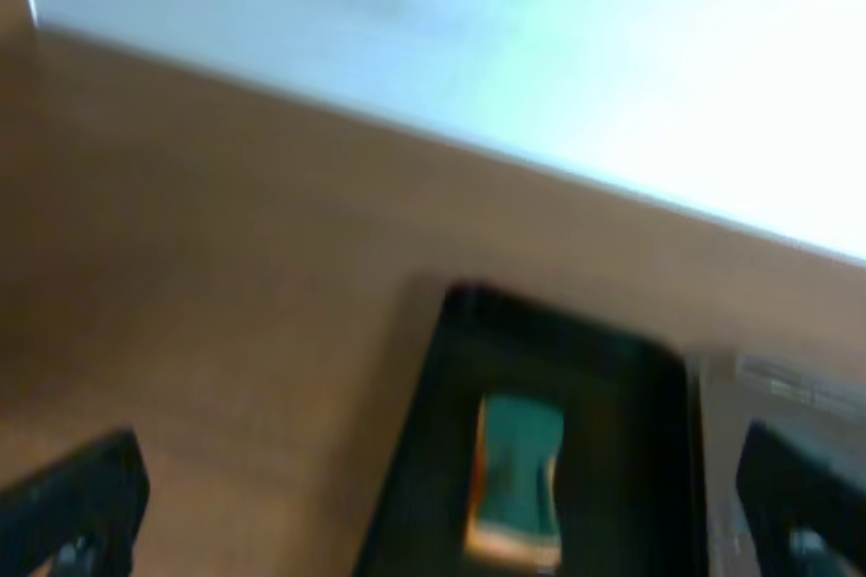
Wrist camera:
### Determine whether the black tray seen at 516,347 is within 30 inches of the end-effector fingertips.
yes

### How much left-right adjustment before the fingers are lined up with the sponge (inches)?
1.5 inches right

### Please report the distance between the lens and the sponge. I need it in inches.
13.8 inches

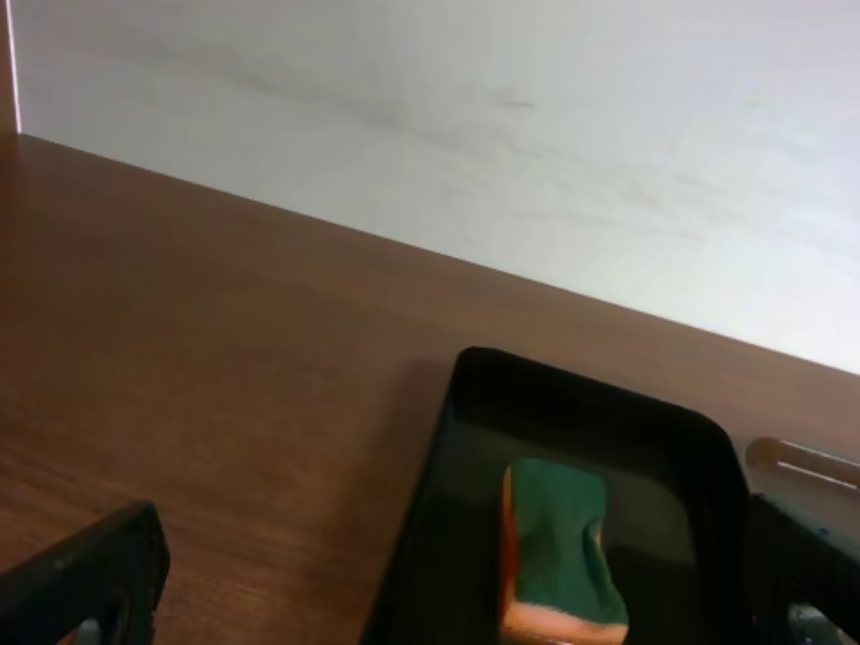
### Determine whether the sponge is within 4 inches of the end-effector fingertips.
no

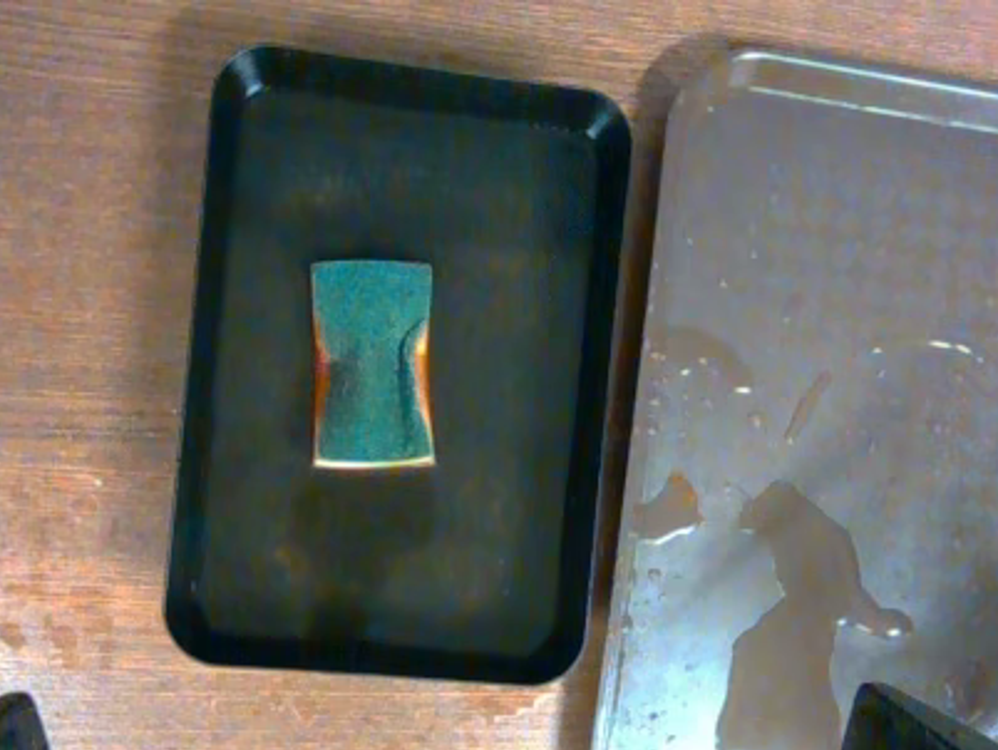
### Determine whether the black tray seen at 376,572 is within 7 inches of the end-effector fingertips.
no

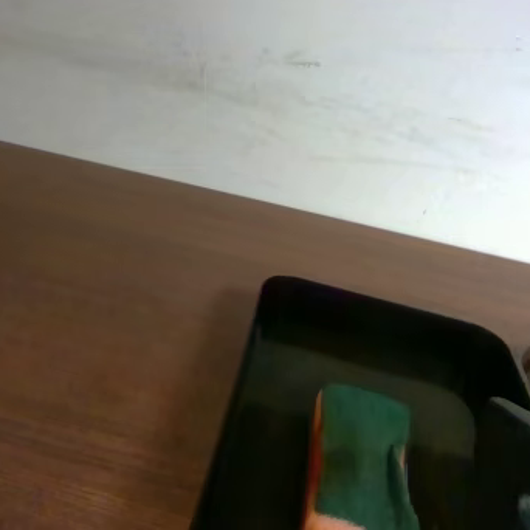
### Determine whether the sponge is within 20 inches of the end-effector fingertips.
yes

